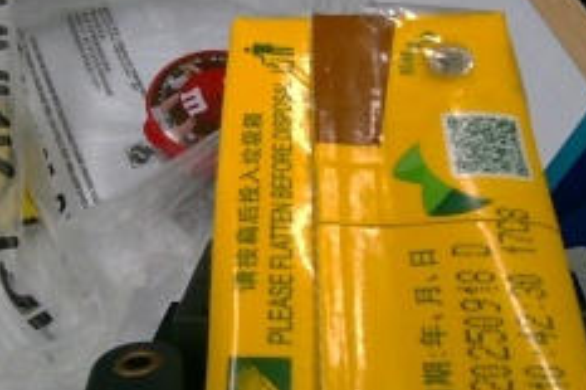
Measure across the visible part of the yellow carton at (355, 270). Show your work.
True size ≈ 4.7 cm
Opposite edges: (215, 270), (567, 270)
Apparent size = 567 − 215 = 352 px
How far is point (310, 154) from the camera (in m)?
0.082
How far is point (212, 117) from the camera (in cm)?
24.8
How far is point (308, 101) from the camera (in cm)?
8.6
